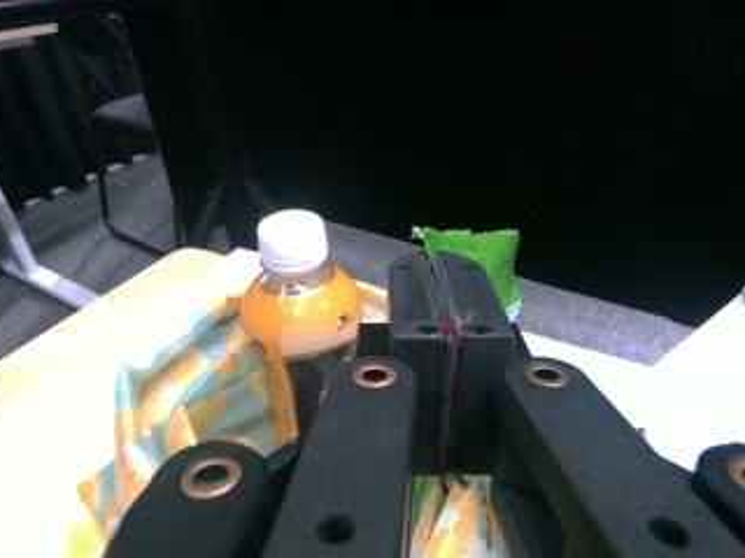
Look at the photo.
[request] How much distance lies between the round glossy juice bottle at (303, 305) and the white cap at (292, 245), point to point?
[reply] approx. 2.9 centimeters
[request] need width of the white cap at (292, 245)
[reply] approx. 3.0 centimeters
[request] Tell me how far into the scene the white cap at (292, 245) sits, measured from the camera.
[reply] approx. 22.3 centimeters
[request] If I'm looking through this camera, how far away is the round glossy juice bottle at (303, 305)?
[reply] approx. 23.2 centimeters
